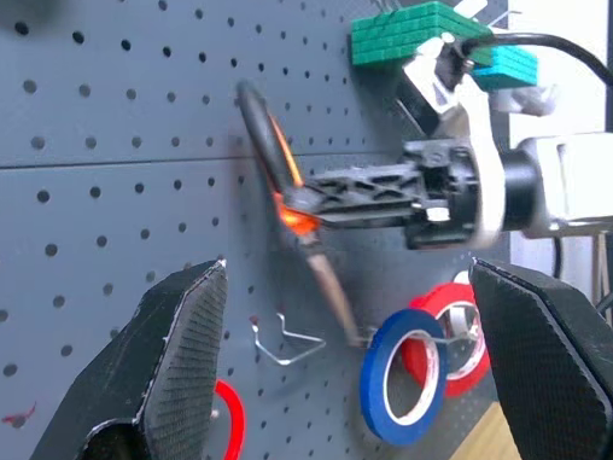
From where this photo was taken, how far away is the spot at pixel x=524, y=274?
88 millimetres
From where this photo was taken, how far away is the spot at pixel x=562, y=454?
68 millimetres
From where this photo was taken, how far away is the spot at pixel x=241, y=459?
306 millimetres
From where this photo was taken, how far away is the spot at pixel x=337, y=214?
266 millimetres
From where this photo was taken, how far away is the spot at pixel x=416, y=147?
270 millimetres
